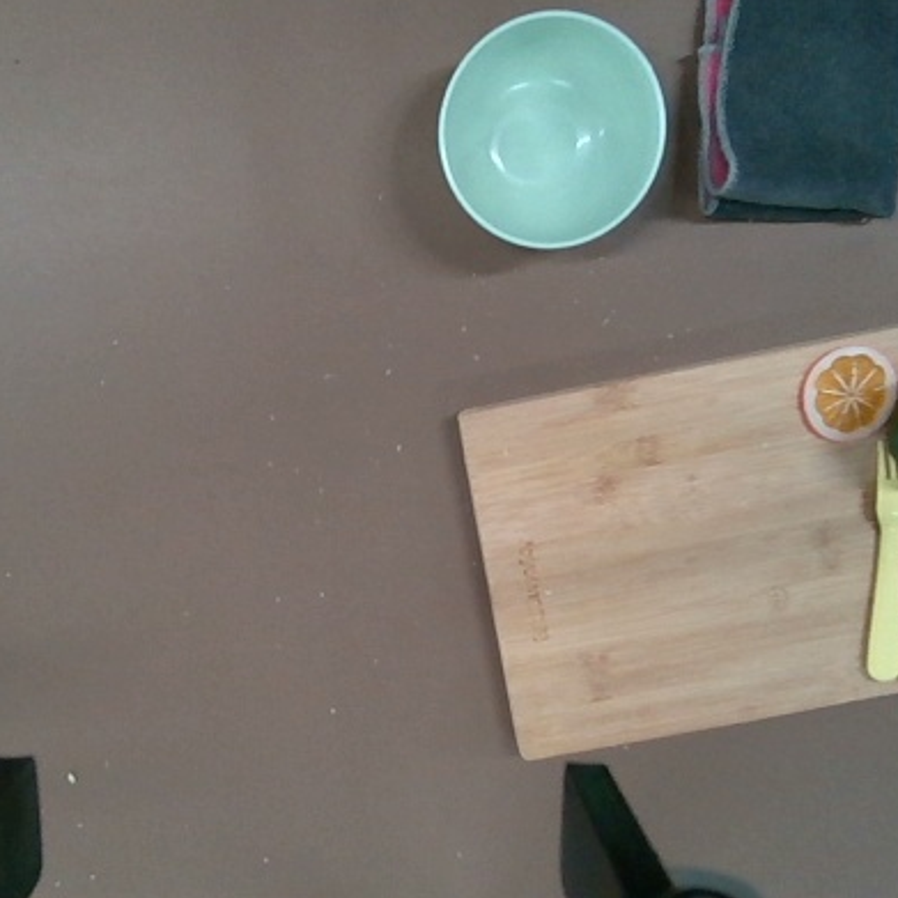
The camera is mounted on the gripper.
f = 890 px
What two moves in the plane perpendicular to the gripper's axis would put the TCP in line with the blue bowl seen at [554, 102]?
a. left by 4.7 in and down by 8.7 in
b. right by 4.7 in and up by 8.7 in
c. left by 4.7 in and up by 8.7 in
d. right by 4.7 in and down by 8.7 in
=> b
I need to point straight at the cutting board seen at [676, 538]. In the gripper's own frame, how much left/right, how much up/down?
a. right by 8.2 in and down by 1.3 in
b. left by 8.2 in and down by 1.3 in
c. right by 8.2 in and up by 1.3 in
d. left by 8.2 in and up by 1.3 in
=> a
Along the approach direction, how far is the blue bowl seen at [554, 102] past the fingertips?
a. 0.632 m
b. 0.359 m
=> b
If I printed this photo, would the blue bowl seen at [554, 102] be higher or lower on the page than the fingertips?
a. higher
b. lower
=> a
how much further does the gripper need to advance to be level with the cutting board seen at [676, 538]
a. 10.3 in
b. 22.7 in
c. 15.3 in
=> c
